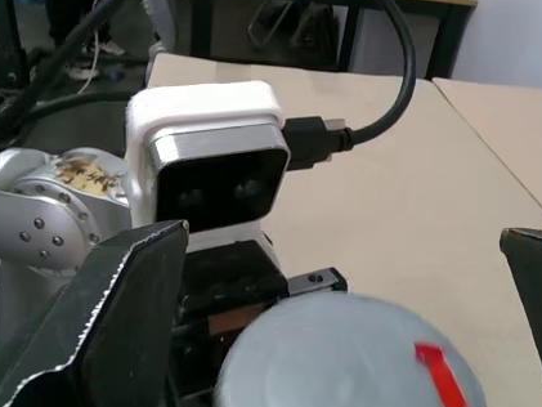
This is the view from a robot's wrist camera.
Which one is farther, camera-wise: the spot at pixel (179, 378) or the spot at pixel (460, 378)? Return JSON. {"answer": "spot at pixel (179, 378)"}
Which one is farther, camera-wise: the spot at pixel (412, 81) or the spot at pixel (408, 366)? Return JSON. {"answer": "spot at pixel (412, 81)"}
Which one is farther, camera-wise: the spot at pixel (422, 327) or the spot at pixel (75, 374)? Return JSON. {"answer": "spot at pixel (422, 327)"}
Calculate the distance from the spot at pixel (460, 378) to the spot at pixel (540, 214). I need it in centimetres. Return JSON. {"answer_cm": 42}
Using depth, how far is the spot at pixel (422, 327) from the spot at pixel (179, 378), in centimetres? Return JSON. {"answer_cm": 9}
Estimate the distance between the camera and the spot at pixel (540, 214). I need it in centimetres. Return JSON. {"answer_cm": 45}
